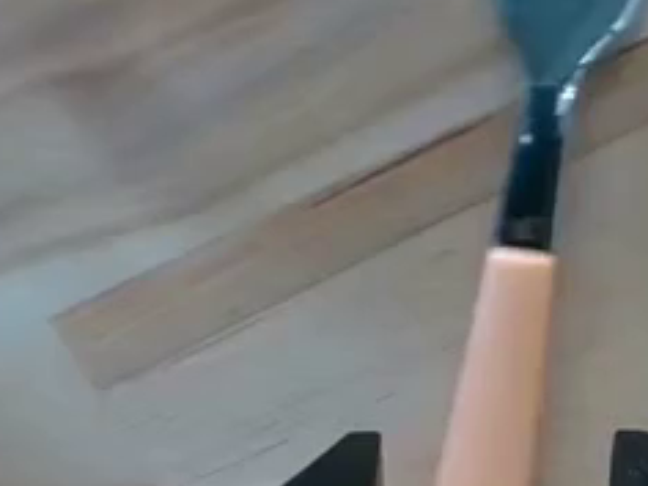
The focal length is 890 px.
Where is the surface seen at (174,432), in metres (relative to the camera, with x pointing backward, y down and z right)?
(-0.166, 0.035, -0.027)

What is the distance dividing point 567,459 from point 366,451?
0.067 metres

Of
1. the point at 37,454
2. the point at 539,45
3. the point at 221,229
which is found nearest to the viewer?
the point at 539,45

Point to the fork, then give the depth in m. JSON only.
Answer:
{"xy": [509, 286], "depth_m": 0.135}

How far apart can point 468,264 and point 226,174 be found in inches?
1.65

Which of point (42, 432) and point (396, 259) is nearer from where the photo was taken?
point (396, 259)

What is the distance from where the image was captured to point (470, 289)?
14.6 cm

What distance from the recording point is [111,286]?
160 mm

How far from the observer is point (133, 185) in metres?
0.153

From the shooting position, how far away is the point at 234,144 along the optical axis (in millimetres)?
147

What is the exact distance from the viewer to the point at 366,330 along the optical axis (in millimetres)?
152

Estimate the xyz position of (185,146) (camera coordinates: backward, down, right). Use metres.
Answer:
(-0.149, -0.015, -0.022)

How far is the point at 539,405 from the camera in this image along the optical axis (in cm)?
14.2

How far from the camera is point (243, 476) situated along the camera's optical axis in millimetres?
165

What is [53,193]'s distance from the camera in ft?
0.513

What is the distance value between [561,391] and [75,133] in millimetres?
91

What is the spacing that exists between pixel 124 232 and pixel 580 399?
83 mm
